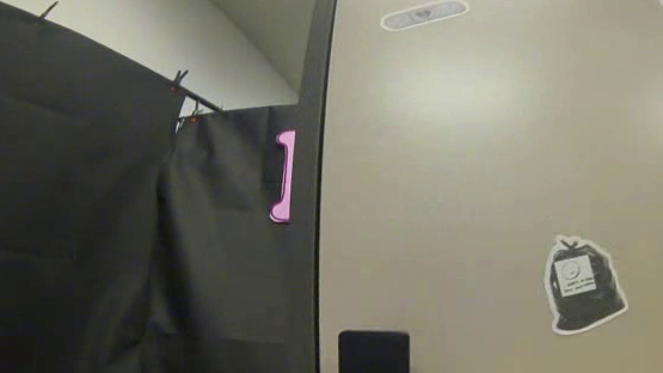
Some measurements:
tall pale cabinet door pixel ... (x=547, y=197)
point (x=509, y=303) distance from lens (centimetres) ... 15.0
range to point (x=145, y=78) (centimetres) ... 111.8
